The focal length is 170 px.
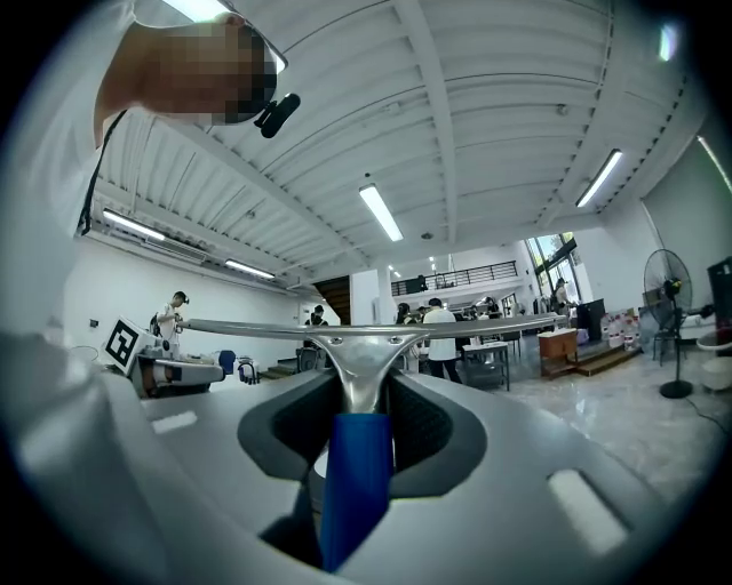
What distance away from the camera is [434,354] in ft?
7.01

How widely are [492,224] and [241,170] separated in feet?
12.90

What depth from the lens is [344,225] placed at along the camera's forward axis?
2.78m

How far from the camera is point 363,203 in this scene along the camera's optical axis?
229.4cm

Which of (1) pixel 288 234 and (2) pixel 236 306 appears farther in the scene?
(2) pixel 236 306

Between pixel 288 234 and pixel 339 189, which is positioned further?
pixel 288 234

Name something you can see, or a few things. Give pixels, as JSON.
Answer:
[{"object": "squeegee", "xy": [357, 481]}, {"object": "white ribbed ceiling", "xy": [482, 125]}]

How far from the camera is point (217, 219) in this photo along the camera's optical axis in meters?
2.20

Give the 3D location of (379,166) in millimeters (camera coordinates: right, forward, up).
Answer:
(141, 1682, 1363)

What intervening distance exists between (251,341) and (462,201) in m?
6.18

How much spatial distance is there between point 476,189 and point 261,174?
8.976 feet

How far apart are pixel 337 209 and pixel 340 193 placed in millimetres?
323

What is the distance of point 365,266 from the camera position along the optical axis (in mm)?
4064

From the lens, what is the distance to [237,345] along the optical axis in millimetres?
4177

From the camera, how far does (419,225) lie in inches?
111.61

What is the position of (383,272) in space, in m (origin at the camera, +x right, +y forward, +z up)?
(0.393, 3.904, 0.377)

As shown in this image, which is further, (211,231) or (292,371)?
(292,371)

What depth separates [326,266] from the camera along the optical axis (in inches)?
176.09
